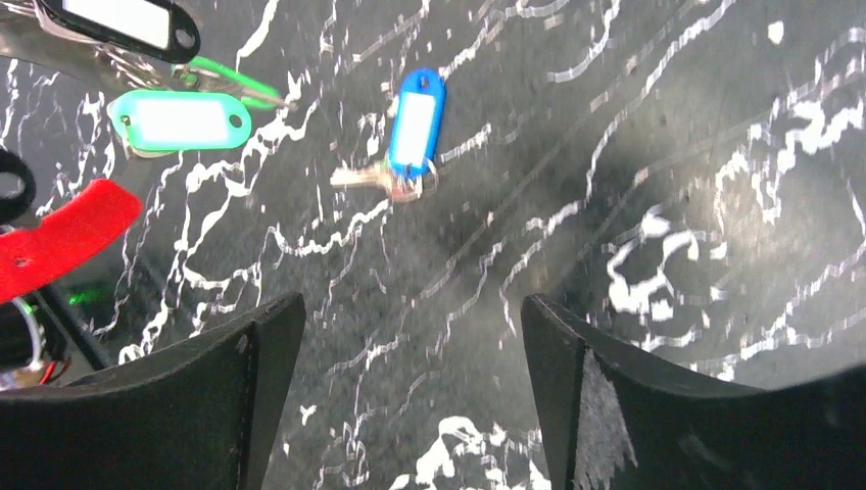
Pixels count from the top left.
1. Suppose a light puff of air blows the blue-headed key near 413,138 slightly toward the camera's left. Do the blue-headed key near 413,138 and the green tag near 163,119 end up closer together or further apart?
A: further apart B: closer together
B
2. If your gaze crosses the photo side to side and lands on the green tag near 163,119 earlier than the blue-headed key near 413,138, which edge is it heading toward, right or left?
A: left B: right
B
